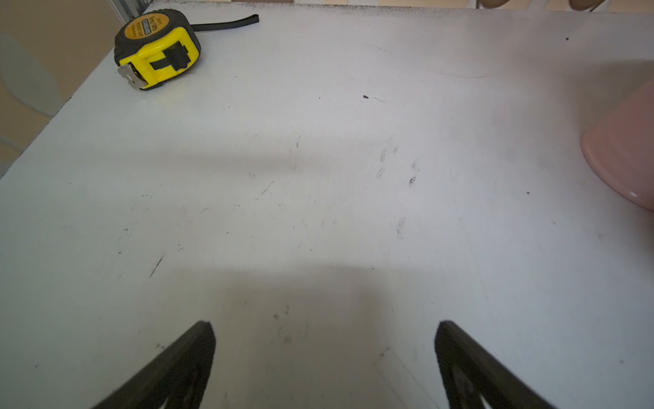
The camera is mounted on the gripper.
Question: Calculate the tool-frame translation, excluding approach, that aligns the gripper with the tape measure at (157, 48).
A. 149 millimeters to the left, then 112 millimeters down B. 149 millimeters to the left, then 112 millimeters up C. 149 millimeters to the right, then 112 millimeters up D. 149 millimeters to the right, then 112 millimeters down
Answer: B.

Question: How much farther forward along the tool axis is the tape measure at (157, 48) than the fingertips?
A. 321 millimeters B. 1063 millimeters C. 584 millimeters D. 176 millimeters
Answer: D.

